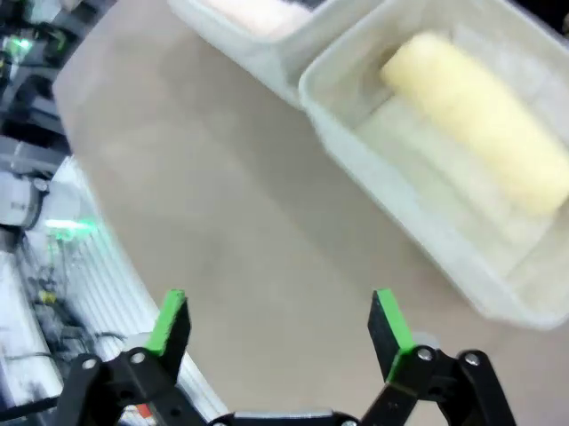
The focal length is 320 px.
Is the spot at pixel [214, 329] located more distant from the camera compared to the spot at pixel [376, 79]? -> Yes
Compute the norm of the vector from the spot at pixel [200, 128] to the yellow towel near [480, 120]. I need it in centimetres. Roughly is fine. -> 34 centimeters
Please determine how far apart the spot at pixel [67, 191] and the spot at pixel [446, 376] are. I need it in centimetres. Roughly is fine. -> 82 centimeters
